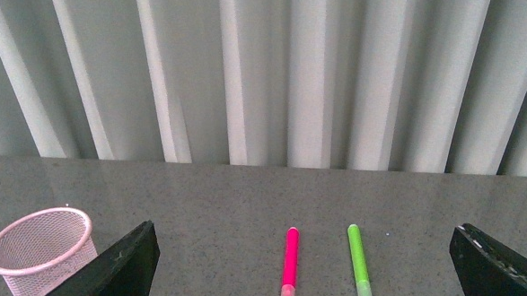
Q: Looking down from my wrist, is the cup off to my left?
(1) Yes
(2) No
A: 1
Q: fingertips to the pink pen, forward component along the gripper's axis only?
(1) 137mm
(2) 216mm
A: 2
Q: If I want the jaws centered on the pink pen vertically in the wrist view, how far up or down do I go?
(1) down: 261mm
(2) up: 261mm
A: 1
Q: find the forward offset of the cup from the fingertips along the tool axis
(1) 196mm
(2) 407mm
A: 1
